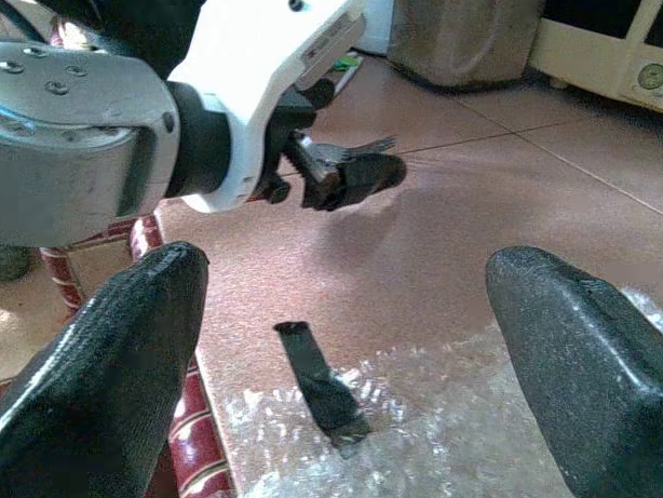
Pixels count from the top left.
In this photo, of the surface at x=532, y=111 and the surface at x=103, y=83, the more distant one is the surface at x=532, y=111.
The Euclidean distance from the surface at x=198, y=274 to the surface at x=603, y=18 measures 410 mm.
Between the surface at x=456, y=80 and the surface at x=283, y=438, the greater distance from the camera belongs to the surface at x=456, y=80.
